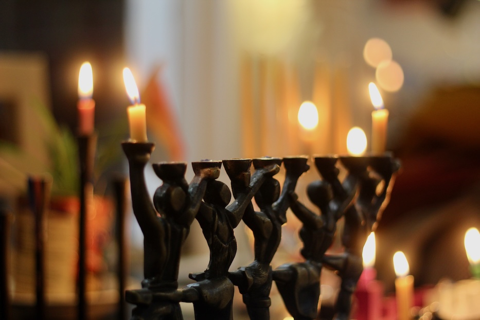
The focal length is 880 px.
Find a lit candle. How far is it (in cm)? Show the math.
Location: (135, 109)
Opposite edges: (127, 68), (141, 141)
Size in the image = √((141 − 127)² + (141 − 68)²) = 74 px
Actual size ≈ 4.1 cm
Distance from the camera = focal length × actual size / size in the image = 880 × 4.1 / 74 = 48.8 cm
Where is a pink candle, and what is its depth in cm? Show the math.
Location: (86, 101)
Opposite edges: (85, 62), (86, 135)
Size in the image = √((86 − 85)² + (135 − 62)²) = 73 px
Actual size ≈ 5.7 cm
Distance from the camera = focal length × actual size / size in the image = 880 × 5.7 / 73 = 68.7 cm
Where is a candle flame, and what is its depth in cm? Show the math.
Location: (131, 86)
Opposite edges: (125, 68), (136, 103)
Size in the image = √((136 − 125)² + (103 − 68)²) = 37 px
Actual size ≈ 2.2 cm
Distance from the camera = focal length × actual size / size in the image = 880 × 2.2 / 37 = 52.3 cm
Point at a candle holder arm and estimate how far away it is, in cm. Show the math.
Location: (140, 188)
Opposite edges: (134, 143), (149, 237)
Size in the image = √((149 − 134)² + (237 − 143)²) = 95 px
Actual size ≈ 5.1 cm
Distance from the camera = focal length × actual size / size in the image = 880 × 5.1 / 95 = 47.2 cm
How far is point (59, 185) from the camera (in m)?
0.882
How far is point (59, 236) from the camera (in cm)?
83.0
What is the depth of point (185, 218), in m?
0.480
